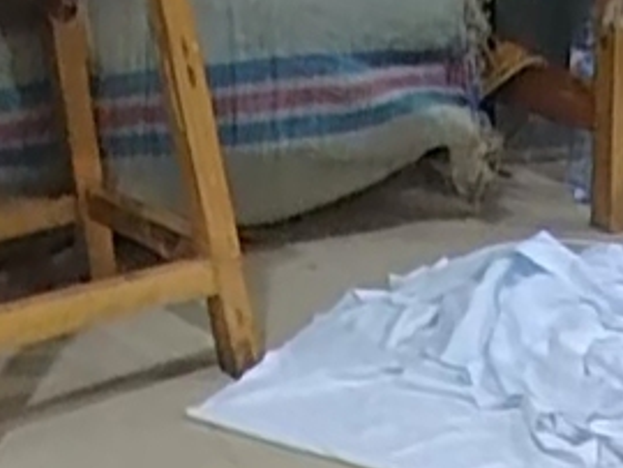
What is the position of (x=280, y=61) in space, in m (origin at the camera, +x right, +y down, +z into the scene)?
(-0.035, -0.198, 1.523)

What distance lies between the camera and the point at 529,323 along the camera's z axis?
1352mm

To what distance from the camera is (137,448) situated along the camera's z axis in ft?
4.05

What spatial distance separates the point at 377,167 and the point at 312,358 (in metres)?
0.34

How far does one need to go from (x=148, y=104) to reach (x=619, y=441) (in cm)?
63.4

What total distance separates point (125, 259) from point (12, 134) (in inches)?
8.73

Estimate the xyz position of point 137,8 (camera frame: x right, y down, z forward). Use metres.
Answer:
(-0.183, -0.238, 1.410)

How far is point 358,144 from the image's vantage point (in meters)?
1.58

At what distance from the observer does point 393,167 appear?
1.66 m

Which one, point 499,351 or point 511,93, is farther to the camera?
point 511,93

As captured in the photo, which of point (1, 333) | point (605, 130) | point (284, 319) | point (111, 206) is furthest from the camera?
point (605, 130)

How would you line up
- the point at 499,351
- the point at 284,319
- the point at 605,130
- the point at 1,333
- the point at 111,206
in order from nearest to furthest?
the point at 1,333 < the point at 499,351 < the point at 111,206 < the point at 284,319 < the point at 605,130

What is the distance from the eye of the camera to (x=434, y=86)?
161.6cm

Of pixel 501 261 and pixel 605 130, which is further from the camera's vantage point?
pixel 605 130

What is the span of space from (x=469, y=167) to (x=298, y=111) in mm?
308

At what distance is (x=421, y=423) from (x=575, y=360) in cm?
17.3

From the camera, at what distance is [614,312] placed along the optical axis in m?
1.36

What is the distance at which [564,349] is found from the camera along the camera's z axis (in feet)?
4.27

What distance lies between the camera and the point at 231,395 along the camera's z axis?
1269 mm

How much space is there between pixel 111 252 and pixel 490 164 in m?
0.54

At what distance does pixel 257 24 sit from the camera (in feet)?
4.96

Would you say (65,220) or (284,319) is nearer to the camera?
(65,220)

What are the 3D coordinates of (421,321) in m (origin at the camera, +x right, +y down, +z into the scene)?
(0.115, 0.092, 1.399)
